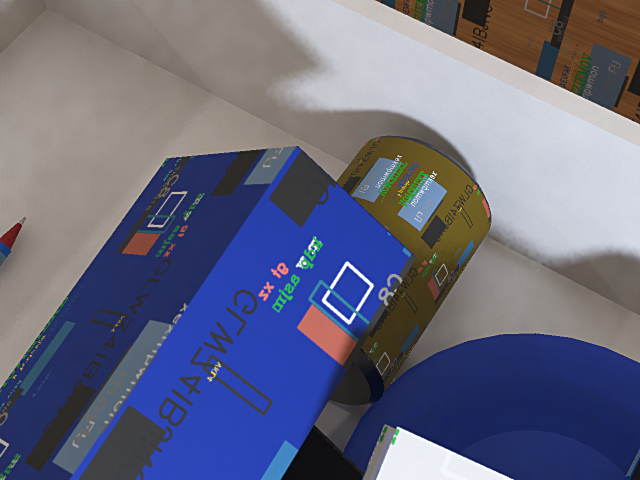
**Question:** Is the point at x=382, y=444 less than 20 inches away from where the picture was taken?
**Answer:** yes

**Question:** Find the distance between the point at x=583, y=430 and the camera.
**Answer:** 20.0 inches

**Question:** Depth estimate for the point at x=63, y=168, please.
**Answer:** 23.1 inches

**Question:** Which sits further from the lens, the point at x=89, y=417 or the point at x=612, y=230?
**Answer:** the point at x=612, y=230

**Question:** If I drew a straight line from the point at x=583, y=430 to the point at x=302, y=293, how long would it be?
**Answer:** 7.6 inches

